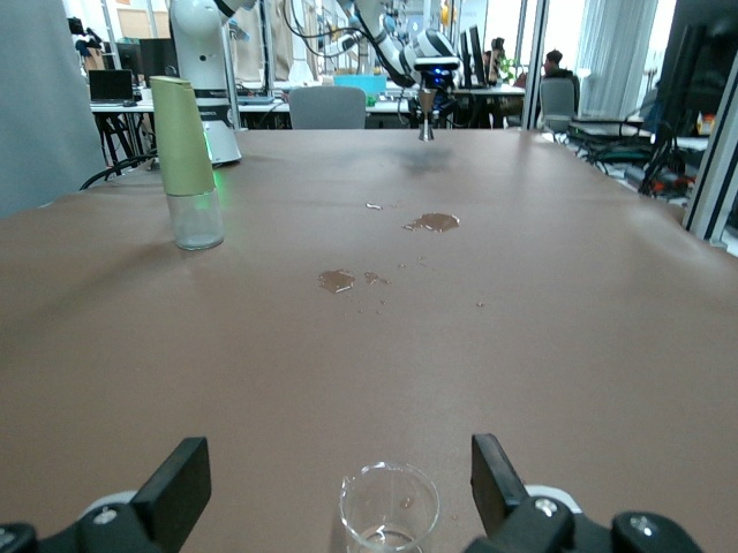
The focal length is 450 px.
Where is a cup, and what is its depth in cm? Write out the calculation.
Pixel: (390, 506)
Edges: (339, 507), (438, 507)
Apparent size = 438 - 339 = 99 px
True size ≈ 6.2 cm
Depth = focal length · true size / apparent size = 450 · 6.2 / 99 = 28.2 cm
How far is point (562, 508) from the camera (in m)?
0.102
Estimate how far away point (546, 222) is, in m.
0.760
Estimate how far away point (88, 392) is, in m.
0.378
